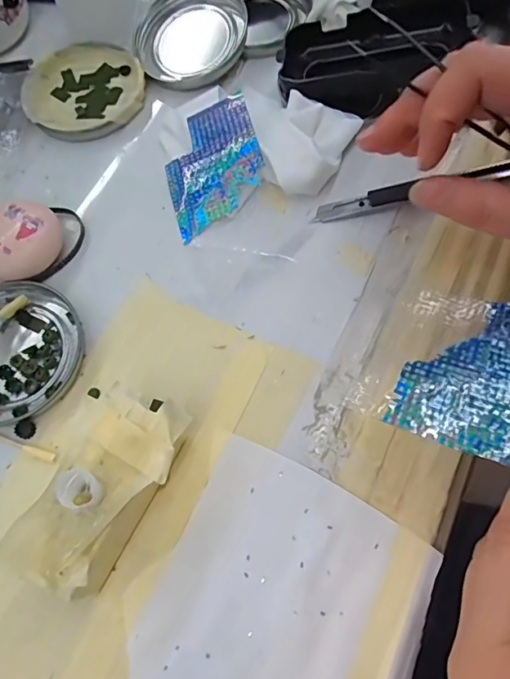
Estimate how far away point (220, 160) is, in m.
0.282
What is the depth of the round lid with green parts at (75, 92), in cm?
31.8
